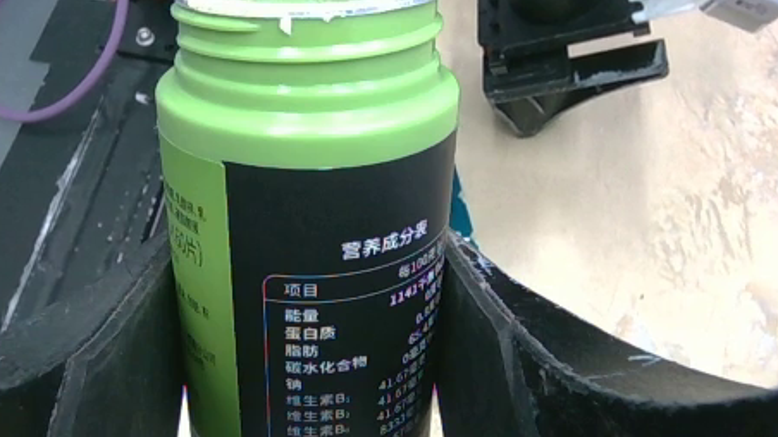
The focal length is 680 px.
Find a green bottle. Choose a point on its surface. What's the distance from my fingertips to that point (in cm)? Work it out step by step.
Where the fingertips would meet: pixel (311, 240), depth: about 14.9 cm
Green bottle: pixel (307, 100), depth: about 9.1 cm
Forward = object depth - fingertip depth = 9.1 - 14.9 = -5.8 cm
Right of the fingertips: about 0.0 cm
Down from the fingertips: about -2.6 cm
Total distance = sqrt(forward^2 + right^2 + down^2) = sqrt((-5.8)^2 + 0.0^2 + (-2.6)^2) = 6.4 cm
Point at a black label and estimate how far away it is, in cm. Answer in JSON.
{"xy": [336, 250], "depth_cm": 9.8}
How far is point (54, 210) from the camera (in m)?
0.438
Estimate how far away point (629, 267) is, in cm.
42.5
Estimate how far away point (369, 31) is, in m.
0.090
